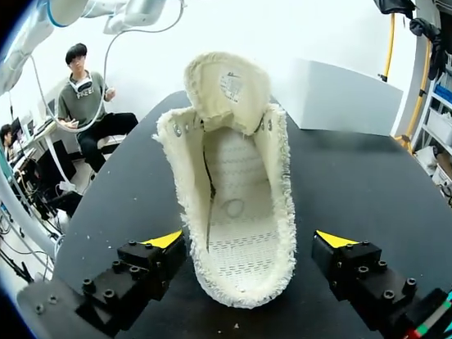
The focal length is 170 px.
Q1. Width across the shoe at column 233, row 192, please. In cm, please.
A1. 8.0cm

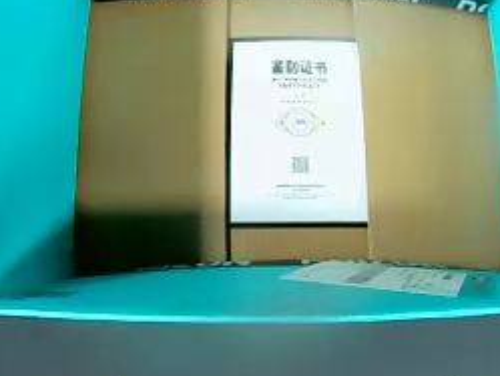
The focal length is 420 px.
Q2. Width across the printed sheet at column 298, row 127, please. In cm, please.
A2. 11.4cm

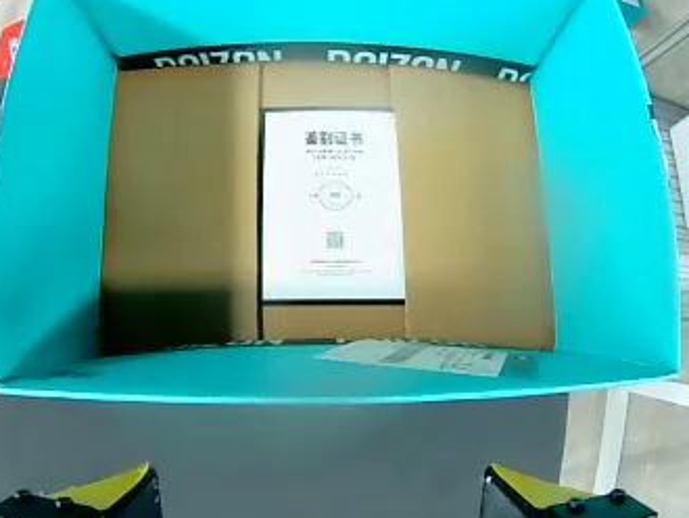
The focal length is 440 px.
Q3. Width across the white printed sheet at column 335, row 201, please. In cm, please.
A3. 11.2cm

